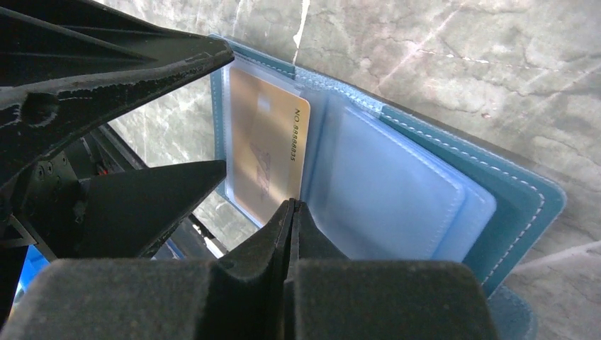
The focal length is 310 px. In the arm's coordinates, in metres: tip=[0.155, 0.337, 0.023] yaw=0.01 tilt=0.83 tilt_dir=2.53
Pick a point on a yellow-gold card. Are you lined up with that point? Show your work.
Yellow-gold card: pixel (270, 111)
Spot straight below the gripper: (311, 197)
Offset right in the image ≈ -0.016 m
Offset up in the image ≈ 0.044 m
Image right, in the arm's axes = (cos(yaw), sin(yaw)) = (cos(0.01), sin(0.01)) = (1.000, 0.010)
Image up, in the arm's axes = (-sin(yaw), cos(yaw)) = (-0.010, 1.000)
Move = offset right × image right + offset up × image up = -0.016 × (1.000, 0.010) + 0.044 × (-0.010, 1.000) = (-0.016, 0.044) m
Target = tip + move = (0.155, 0.337) + (-0.016, 0.044) = (0.139, 0.381) m
Distance to move = √((-0.016)² + 0.044²) = 0.047 m
Lined up (within 0.02 m)? 0.047 ≥ 0.02, so no
